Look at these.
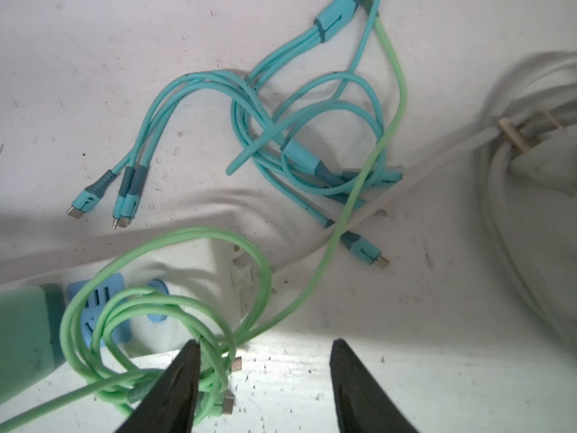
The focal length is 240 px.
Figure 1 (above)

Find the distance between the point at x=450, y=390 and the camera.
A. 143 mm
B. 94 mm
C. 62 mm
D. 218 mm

A

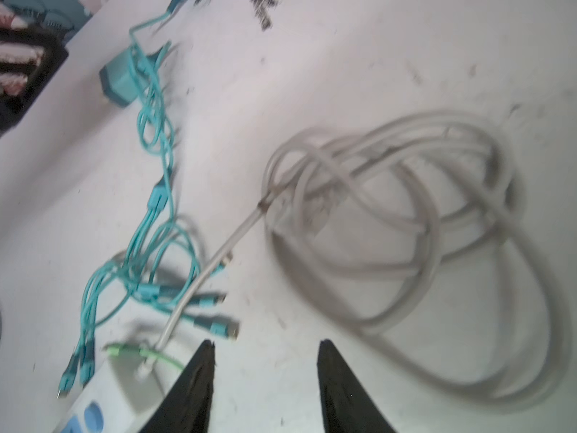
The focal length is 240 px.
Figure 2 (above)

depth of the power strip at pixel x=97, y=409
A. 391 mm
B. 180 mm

B

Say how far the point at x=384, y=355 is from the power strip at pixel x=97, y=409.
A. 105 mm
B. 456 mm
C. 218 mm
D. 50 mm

C

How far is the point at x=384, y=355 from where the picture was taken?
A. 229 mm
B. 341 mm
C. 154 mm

C

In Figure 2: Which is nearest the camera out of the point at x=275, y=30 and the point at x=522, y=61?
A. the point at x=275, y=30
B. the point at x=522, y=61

B

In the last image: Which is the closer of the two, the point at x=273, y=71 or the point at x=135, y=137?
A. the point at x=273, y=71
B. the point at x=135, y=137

A

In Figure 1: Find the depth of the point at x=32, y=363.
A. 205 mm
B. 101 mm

B

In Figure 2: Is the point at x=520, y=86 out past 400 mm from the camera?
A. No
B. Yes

A

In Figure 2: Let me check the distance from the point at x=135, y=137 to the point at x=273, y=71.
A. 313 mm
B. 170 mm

B

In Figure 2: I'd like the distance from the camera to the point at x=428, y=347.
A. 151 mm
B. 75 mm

A

